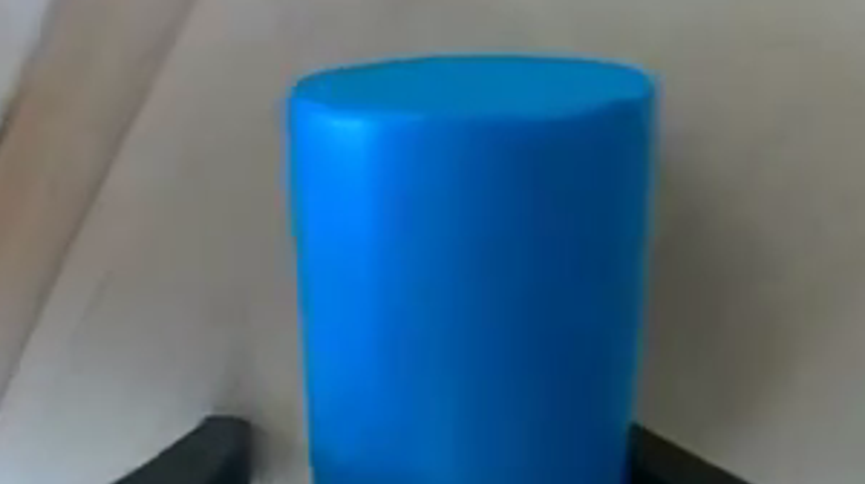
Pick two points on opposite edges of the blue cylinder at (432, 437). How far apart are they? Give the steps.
Real size ≈ 2.9 cm
Edges: (310, 442), (632, 431)
Apparent size = sqrt((632 - 310)^2 + (442 - 431)^2) = 322 px
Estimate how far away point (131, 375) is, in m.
0.111
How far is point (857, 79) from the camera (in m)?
0.094
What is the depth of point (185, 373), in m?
0.110
